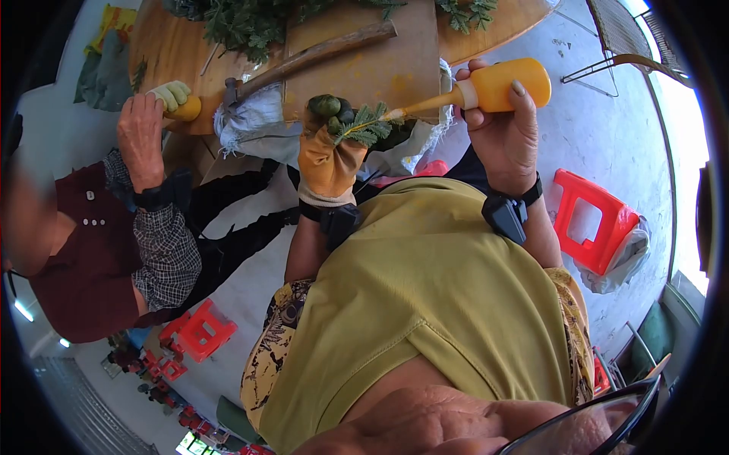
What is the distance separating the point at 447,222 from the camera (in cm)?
28.8

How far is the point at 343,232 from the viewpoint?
31.1 cm

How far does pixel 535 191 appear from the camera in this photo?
217 mm

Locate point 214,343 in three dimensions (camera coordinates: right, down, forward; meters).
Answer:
(-1.323, 1.149, 1.645)

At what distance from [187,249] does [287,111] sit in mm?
274

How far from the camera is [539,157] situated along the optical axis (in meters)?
0.83

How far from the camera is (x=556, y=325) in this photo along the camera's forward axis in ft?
0.46

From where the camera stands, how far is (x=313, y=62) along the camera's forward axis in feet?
0.86

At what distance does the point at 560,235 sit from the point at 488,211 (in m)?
0.95

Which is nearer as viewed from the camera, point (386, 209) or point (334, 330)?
point (334, 330)

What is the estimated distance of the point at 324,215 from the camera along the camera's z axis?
0.31m

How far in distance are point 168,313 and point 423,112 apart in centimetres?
71.0

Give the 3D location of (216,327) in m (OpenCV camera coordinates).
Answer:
(-1.299, 0.993, 1.705)

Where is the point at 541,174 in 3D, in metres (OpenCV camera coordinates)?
(0.894, -0.220, 0.857)

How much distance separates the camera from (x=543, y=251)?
236 mm

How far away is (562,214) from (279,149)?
113.6 centimetres

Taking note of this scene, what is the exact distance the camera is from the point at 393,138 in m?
0.64

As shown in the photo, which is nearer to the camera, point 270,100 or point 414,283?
point 414,283

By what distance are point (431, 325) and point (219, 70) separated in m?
0.52

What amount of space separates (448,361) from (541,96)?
0.820ft
